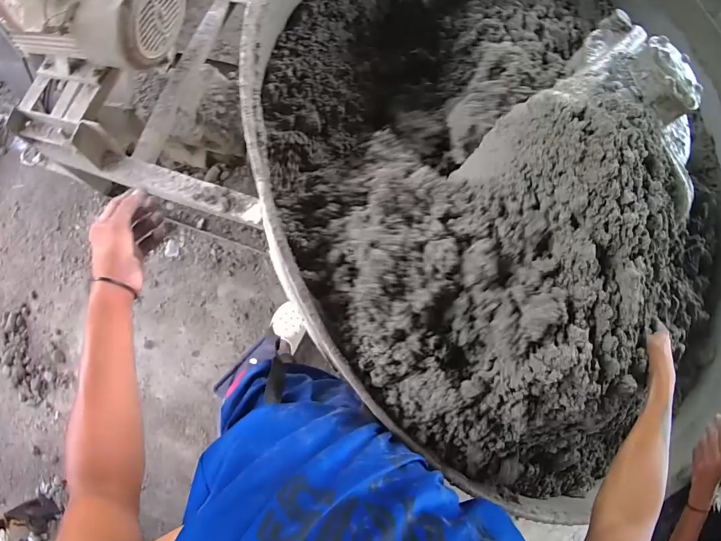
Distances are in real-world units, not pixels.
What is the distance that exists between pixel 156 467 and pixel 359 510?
1.46 m

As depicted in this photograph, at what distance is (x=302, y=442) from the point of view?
32.9 centimetres

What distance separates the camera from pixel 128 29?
0.58 metres

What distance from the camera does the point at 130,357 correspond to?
1.271ft

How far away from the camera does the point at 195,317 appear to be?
4.627 feet

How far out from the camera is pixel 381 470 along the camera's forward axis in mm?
303

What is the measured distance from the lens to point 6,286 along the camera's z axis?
1310 millimetres

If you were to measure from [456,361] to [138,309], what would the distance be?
1342 mm

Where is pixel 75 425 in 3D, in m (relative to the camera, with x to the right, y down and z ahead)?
(-0.277, 0.163, 0.321)

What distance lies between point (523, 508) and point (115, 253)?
1.951ft

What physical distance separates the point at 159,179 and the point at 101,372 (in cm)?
69.3

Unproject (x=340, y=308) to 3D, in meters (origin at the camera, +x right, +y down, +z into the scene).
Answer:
(-0.022, 0.041, 0.453)

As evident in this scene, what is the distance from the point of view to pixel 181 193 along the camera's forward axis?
91.0cm

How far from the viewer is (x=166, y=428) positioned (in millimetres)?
1328

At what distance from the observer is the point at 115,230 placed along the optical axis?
0.39 metres

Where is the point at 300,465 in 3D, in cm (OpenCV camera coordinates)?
(-4.0, 14.6, 28.2)

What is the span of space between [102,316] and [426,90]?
2.230 feet
